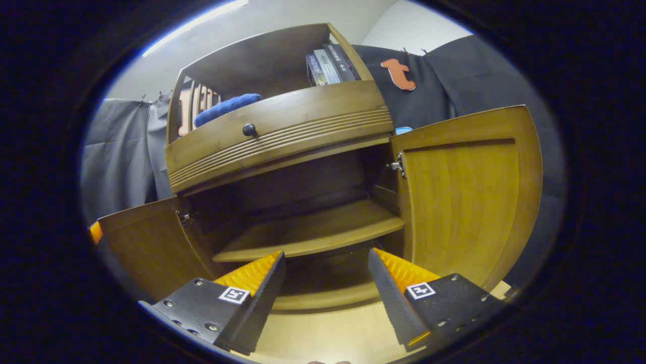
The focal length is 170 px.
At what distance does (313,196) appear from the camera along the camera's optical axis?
0.703 meters

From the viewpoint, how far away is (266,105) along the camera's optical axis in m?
0.289

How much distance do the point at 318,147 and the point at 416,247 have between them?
34.4cm

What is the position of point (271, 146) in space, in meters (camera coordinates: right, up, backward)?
(-0.100, 0.085, -0.293)

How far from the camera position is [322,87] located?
0.289 metres

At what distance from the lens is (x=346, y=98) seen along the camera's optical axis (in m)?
0.290

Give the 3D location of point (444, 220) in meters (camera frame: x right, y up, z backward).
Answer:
(0.199, -0.065, -0.206)

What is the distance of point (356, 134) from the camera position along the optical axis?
0.291 meters

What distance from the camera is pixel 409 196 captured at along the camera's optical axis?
307mm

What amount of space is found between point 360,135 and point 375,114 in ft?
0.218

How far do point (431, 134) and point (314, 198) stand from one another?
1.878 ft

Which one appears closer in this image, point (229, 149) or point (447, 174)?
point (447, 174)

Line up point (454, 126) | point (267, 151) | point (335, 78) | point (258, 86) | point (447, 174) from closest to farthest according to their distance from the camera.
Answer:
point (454, 126)
point (447, 174)
point (267, 151)
point (335, 78)
point (258, 86)

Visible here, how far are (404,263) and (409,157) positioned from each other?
23.8 centimetres

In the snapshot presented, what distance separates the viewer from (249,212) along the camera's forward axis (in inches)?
27.91

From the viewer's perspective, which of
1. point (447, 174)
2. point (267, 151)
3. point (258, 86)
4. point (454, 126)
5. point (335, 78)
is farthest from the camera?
point (258, 86)

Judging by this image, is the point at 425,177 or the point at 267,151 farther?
the point at 267,151

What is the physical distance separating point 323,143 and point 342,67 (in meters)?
0.357

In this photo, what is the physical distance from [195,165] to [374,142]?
0.407 metres

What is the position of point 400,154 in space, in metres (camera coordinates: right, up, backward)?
(0.154, 0.070, -0.292)

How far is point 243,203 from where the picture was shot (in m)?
0.702

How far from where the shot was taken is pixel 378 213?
0.466 m
